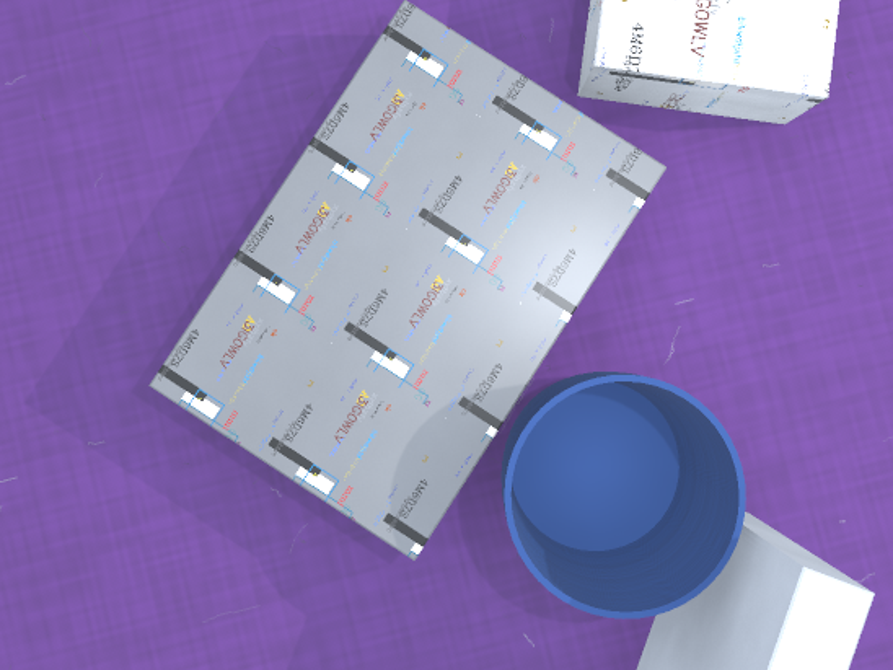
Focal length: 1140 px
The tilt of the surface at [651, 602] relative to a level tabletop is 88 deg.
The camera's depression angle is 89 deg.
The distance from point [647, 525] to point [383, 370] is 14 centimeters.
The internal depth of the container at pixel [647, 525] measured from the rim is 9 centimeters.
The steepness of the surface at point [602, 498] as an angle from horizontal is 0 deg.
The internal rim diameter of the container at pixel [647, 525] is 8 centimeters.
